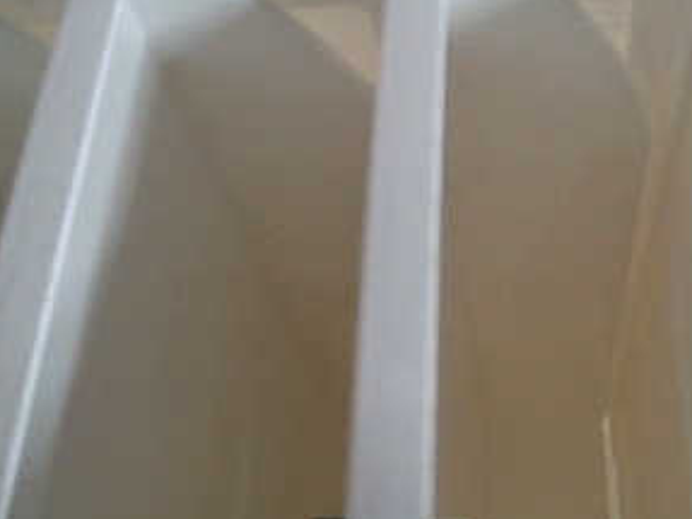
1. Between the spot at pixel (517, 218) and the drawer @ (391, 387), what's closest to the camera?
The drawer @ (391, 387).
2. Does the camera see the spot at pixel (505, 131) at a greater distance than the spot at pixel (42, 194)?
Yes.
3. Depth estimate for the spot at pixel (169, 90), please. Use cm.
Approximately 22.0cm.
